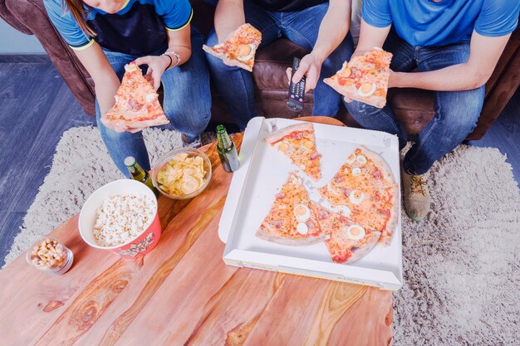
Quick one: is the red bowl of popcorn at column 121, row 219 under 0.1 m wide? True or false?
false

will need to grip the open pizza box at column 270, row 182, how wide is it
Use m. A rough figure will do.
approx. 0.4 m

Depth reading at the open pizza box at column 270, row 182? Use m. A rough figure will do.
approx. 1.3 m

